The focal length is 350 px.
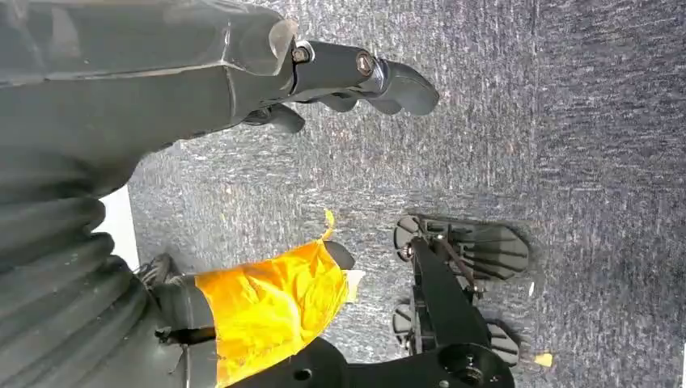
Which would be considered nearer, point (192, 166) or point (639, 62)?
point (639, 62)

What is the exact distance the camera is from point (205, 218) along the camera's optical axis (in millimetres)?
1048

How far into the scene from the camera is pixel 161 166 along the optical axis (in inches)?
44.80

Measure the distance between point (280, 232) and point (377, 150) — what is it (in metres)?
0.353

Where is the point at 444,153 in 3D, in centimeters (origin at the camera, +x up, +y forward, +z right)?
(7.6, 62.7, 17.3)

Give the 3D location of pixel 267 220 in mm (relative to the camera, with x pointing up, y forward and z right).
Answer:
(-64, 907, -213)

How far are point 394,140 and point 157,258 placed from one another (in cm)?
98.5

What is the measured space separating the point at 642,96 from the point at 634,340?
1.195 ft

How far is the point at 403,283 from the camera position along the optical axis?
724 mm

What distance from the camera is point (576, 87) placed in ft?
1.656

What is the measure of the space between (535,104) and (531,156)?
81 millimetres

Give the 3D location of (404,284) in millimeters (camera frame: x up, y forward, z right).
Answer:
(-185, 725, 116)

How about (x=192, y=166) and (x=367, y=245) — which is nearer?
(x=367, y=245)

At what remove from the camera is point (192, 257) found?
1.122 metres

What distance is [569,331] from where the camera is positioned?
1.871ft

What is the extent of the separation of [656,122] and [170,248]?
1.287 metres

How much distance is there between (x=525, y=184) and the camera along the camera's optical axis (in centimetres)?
56.4

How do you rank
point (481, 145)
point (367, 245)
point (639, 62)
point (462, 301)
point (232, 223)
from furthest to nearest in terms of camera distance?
point (232, 223) → point (367, 245) → point (481, 145) → point (639, 62) → point (462, 301)

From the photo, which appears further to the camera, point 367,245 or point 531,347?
point 367,245

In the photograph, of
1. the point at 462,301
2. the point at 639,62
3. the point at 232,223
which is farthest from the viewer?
the point at 232,223

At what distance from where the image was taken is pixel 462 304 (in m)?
0.364

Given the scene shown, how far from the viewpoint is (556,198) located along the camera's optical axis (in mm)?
544

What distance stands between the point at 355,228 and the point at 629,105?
512 millimetres
